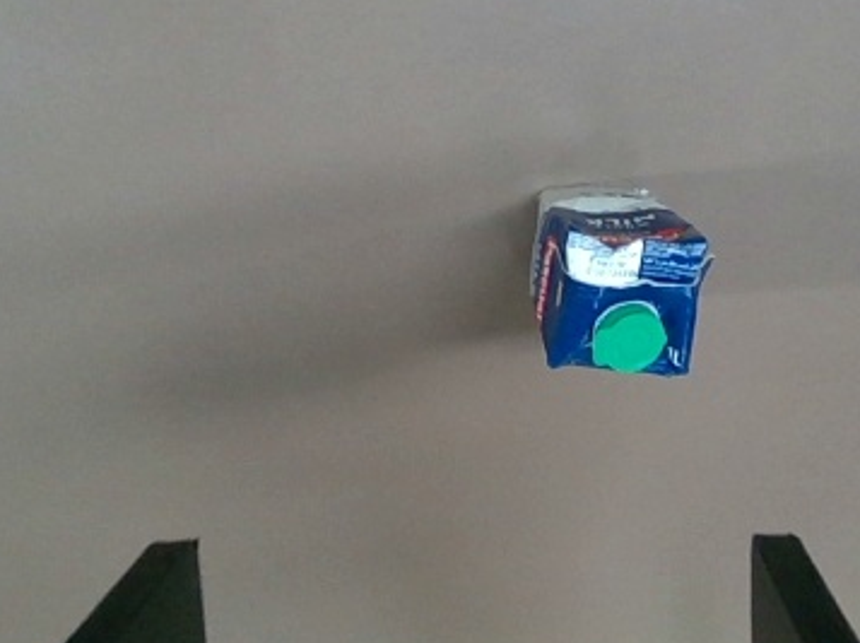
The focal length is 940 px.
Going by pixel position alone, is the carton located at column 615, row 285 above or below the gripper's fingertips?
Above.
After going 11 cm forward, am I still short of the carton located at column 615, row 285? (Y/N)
Y.
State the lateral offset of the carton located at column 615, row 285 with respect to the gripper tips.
4.8 cm to the right.
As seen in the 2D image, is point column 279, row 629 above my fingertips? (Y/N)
N.
